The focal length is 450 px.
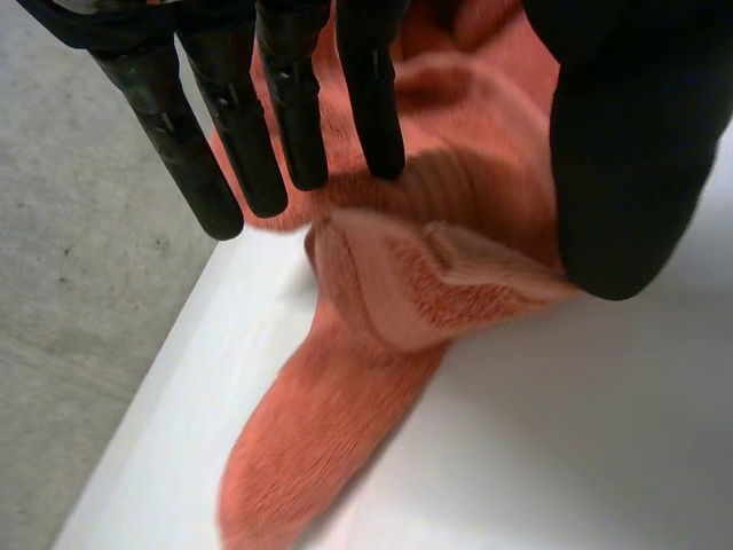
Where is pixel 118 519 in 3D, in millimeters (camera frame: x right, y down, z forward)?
(-204, 198, 365)

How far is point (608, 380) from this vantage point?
0.15m

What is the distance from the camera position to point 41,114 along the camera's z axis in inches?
24.42

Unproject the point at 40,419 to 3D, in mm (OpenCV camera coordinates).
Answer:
(-396, 171, 539)

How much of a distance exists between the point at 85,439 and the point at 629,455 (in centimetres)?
62.8

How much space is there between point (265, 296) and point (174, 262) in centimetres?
38.4

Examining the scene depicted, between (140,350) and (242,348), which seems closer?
(242,348)

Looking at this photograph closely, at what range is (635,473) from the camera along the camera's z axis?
0.13m

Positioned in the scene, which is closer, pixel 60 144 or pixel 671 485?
pixel 671 485

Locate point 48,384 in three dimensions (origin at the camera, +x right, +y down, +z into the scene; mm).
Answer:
(-396, 131, 552)

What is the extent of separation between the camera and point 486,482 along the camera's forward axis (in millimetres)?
154

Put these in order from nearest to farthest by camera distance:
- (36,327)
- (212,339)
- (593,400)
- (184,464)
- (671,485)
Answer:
(671,485), (593,400), (184,464), (212,339), (36,327)

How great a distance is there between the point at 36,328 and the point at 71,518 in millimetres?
232

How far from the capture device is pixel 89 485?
0.53 metres

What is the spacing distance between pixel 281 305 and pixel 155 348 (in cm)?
40.0

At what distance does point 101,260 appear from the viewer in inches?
24.51

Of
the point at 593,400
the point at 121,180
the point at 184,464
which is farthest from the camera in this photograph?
the point at 121,180

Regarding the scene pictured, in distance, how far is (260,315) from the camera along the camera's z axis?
35.0 cm

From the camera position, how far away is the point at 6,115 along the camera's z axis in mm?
594

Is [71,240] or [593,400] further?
[71,240]

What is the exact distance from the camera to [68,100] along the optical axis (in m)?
0.65

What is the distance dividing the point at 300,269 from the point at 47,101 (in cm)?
55.5

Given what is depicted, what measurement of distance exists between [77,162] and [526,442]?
0.71 m
